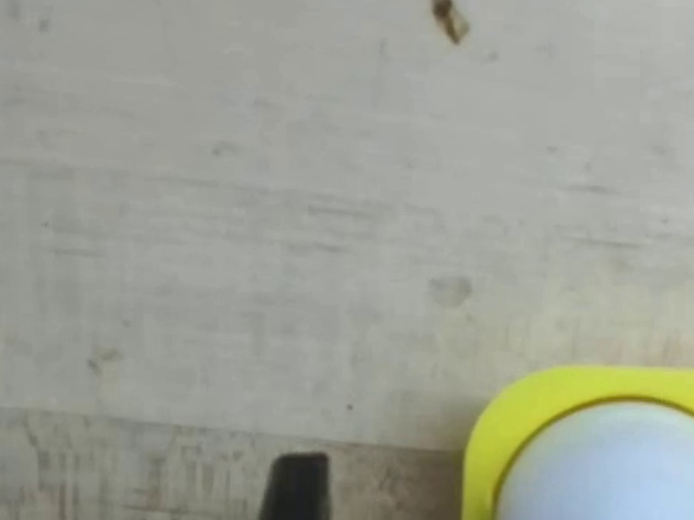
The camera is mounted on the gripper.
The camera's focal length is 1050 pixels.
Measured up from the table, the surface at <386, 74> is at 0.0 inches.
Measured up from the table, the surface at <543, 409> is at 1.1 inches.
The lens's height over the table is 7.7 inches.
